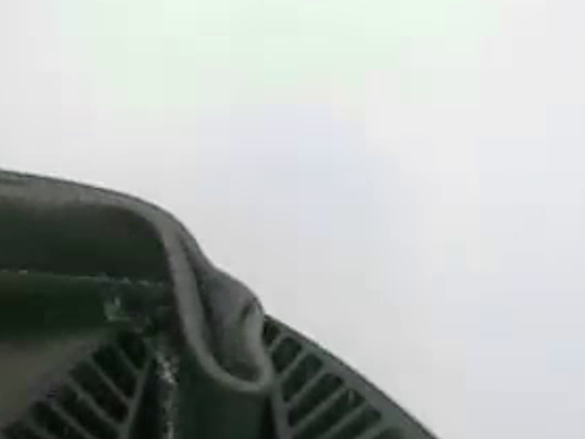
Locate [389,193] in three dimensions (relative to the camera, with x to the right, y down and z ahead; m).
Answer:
(0.049, -0.013, 0.477)

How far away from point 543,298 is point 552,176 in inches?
2.78

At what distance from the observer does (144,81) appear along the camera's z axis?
1.520 ft

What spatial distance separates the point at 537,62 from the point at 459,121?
0.045 m

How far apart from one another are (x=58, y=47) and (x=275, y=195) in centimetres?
13.1

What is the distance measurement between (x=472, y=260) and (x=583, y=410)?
0.111 metres

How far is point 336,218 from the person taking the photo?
1.611ft

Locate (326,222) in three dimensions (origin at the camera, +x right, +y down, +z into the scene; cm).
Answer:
(1.8, 0.2, 49.4)

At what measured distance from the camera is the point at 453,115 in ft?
1.475

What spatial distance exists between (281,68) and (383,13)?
5.6cm

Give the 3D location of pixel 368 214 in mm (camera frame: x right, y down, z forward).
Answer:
(39, -3, 486)

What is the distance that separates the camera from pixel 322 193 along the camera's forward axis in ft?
1.590

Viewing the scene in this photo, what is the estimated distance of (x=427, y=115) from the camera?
0.452 metres

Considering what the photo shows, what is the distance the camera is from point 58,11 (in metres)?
0.447

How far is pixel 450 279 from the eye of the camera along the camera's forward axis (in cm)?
49.7

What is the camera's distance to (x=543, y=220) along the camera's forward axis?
469 millimetres

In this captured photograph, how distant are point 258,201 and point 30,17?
0.475ft

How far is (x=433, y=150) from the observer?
461 mm
